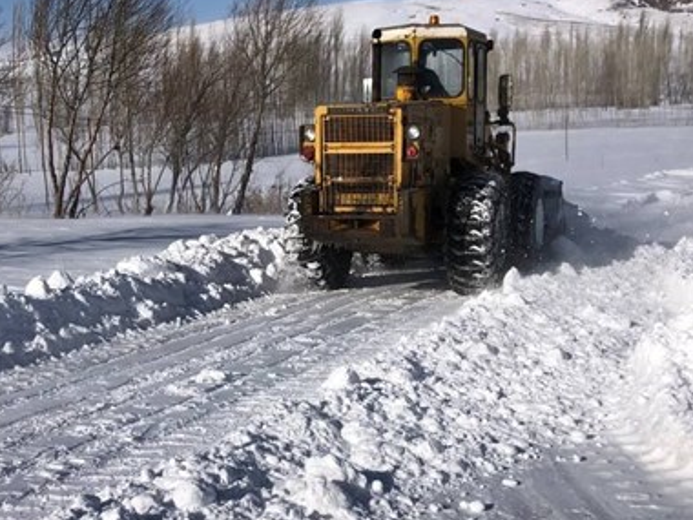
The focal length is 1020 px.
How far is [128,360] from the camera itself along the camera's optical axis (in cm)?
810

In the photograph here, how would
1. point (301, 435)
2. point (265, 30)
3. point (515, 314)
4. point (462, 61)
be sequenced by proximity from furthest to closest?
point (265, 30)
point (462, 61)
point (515, 314)
point (301, 435)

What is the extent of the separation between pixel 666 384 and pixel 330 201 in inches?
207

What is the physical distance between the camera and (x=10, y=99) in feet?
113

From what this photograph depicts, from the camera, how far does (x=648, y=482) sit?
5493 millimetres

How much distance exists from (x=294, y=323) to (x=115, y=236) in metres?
6.86

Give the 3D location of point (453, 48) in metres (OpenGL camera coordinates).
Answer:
(1.30, 2.58, -12.53)

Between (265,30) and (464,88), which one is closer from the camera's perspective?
(464,88)

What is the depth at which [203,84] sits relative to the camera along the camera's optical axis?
27118 millimetres

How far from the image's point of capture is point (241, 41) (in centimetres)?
2812

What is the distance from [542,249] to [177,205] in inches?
598

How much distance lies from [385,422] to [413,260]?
8616mm

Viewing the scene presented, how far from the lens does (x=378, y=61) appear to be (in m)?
12.6

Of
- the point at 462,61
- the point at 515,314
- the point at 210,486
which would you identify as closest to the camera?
the point at 210,486

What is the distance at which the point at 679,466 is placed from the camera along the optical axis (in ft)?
18.7

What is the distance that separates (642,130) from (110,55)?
46807mm

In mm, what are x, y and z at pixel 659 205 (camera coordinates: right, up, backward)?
(6810, 1202, -22728)

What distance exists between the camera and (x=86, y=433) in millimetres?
5982

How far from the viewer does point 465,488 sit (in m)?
5.27

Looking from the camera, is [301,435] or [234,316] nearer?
[301,435]

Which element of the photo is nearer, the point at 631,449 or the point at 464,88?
the point at 631,449

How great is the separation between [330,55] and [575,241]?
70.1 feet

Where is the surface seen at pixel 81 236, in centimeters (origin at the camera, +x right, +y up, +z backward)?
(-411, 37, -1568)
